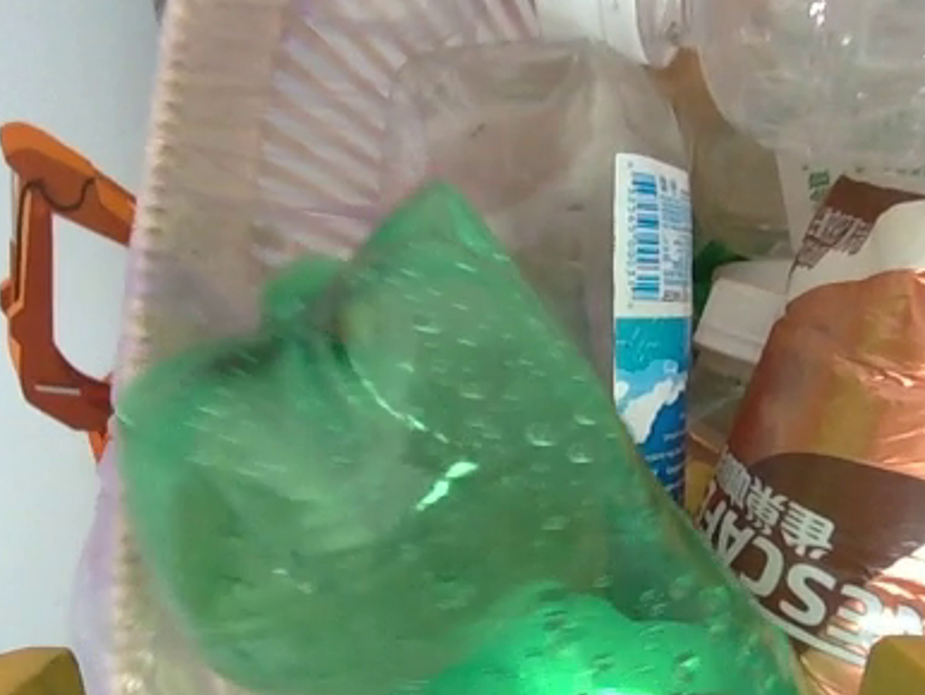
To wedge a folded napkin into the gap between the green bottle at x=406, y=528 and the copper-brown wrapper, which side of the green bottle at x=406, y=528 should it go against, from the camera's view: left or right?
right
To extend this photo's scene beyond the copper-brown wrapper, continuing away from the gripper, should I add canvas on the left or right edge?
right
